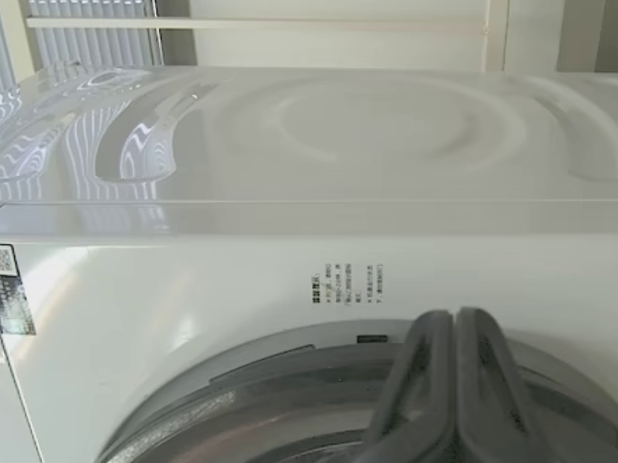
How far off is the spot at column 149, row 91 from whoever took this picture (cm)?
Roughly 64.7 cm from the viewpoint.
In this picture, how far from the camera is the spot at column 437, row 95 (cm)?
The spot at column 437, row 95 sits about 60.7 cm away.
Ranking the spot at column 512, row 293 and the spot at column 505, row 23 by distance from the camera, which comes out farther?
The farther one is the spot at column 505, row 23.
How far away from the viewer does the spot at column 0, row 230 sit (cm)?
The camera is 43.7 cm from the spot at column 0, row 230.
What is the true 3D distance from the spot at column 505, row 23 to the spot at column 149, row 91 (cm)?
Roughly 56.0 cm in a straight line.
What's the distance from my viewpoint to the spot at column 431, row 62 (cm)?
Somewhere near 103.4 cm.
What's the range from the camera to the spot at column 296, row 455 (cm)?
46.6 cm from the camera.
